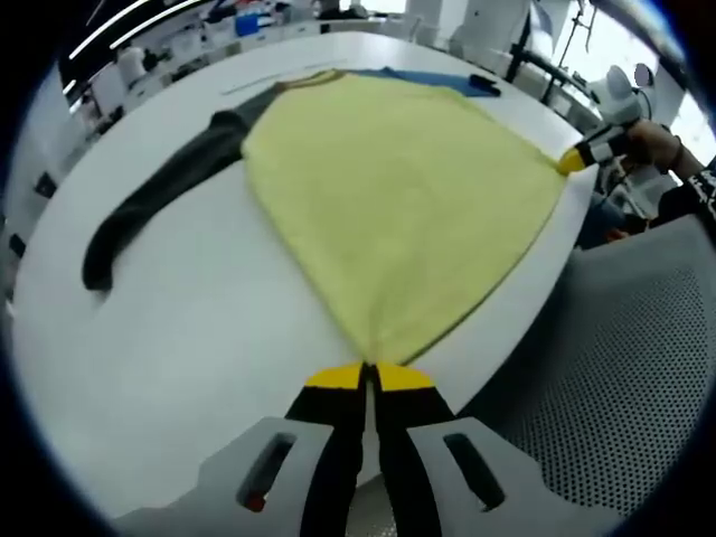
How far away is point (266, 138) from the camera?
22.0 centimetres

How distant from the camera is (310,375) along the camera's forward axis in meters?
0.122

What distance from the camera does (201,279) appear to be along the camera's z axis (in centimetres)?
14.4

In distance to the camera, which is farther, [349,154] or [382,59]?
[382,59]

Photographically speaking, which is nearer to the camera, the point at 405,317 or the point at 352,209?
the point at 405,317

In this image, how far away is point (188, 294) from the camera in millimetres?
137

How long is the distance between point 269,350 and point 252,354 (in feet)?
0.038

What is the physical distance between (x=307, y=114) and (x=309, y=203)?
15.4 cm

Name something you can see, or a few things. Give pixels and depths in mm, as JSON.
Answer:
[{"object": "white table", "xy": [169, 324], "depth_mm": 124}]

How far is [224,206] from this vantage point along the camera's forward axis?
176mm

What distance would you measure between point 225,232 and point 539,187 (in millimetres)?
327

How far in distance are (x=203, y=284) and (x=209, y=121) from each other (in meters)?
0.287

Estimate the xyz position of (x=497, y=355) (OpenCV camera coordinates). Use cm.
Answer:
(8.5, 6.0, 13.1)

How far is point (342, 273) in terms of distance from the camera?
15.0 centimetres

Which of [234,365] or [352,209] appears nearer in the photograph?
[234,365]

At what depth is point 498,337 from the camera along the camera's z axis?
136 millimetres

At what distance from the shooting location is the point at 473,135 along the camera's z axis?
0.249 meters

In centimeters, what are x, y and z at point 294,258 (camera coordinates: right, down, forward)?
(-4.8, -0.3, 15.6)
